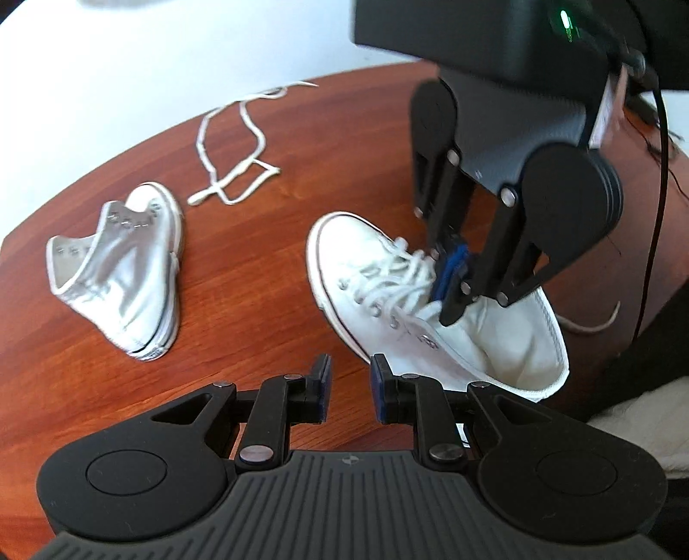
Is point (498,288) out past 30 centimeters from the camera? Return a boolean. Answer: False
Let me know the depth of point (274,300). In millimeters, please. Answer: 308 millimeters.
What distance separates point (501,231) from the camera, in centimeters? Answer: 13.3 centimeters.
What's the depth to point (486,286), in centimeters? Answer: 15.3 centimeters.
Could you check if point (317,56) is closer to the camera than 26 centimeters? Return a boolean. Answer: False
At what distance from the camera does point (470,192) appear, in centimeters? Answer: 16.4 centimeters.
